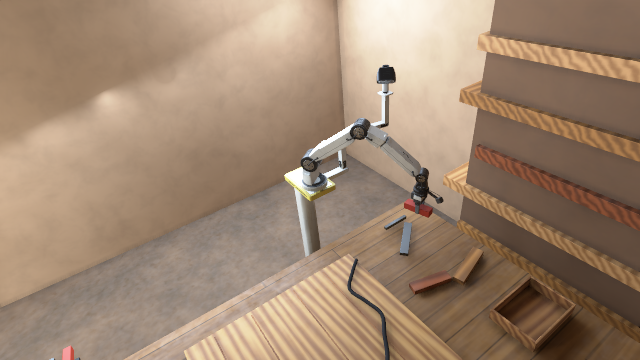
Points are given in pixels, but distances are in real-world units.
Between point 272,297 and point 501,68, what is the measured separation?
1.477 meters

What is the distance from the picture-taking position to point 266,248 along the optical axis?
2.972 metres

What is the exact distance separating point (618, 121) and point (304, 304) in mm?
1416

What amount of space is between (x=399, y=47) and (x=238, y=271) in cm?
210.0

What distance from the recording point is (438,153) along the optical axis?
2893 millimetres

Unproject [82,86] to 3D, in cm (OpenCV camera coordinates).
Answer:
(-156.1, -61.5, 241.7)

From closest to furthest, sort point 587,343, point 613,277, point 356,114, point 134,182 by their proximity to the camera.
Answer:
point 587,343 → point 613,277 → point 134,182 → point 356,114

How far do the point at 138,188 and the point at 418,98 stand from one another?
231.3 cm

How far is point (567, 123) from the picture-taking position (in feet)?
5.015

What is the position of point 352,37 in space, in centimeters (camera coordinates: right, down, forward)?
(28.4, -124.6, 321.6)

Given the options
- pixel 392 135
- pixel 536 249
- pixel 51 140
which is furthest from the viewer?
pixel 392 135

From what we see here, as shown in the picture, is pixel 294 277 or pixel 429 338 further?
pixel 294 277

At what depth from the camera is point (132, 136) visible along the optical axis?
107.38 inches

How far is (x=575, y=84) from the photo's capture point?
1.474 m

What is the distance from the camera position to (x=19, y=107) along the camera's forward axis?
2279 mm

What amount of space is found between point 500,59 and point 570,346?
3.982ft

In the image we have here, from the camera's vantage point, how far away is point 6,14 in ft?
6.783

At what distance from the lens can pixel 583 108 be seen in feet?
4.868

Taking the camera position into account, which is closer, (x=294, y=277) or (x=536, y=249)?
(x=294, y=277)

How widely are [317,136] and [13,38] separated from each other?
2403mm

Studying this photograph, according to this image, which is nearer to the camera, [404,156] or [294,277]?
[404,156]

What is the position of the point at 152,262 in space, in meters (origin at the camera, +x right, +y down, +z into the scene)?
(-1.350, 0.665, 2.964)

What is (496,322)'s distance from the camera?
1.410 m
